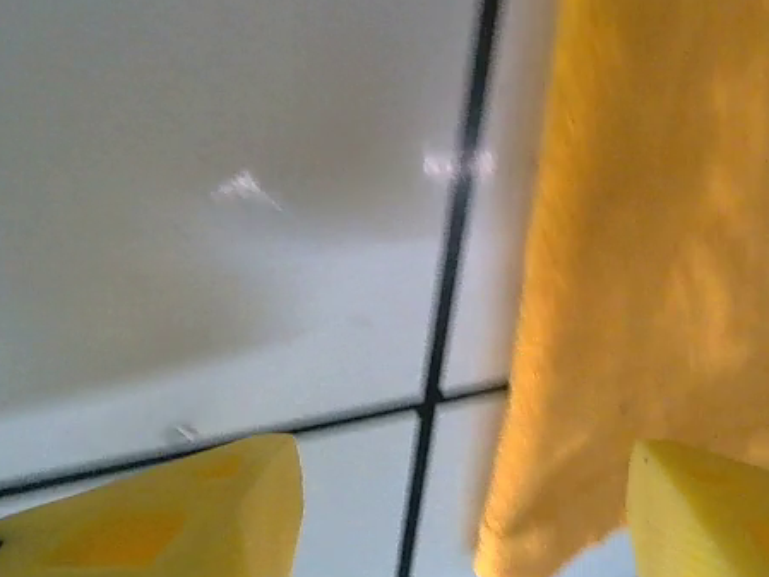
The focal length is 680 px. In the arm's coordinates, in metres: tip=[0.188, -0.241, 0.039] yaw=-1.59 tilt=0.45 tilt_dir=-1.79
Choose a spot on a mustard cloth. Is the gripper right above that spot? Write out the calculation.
Mustard cloth: pixel (768, 240)
Going straight down, the gripper lands at: (385, 335)
Gap right in the image ~ 0.082 m
Gap up in the image ~ 0.001 m
Image right, in the arm's axes = (cos(yaw), sin(yaw)) = (cos(-1.59), sin(-1.59)) = (-0.019, -1.000)
Image up, in the arm's axes = (-sin(yaw), cos(yaw)) = (1.000, -0.019)
Move = gap right * image right + gap up * image up = 0.082 * (-0.019, -1.000) + 0.001 * (1.000, -0.019) = (-0.001, -0.082) m
New position = tip + move = (0.188, -0.241) + (-0.001, -0.082) = (0.187, -0.323) m
Length of the move = sqrt((-0.001)**2 + (-0.082)**2) = 0.082 m
Lined up (within 0.02 m)? 0.082 >= 0.02, so no
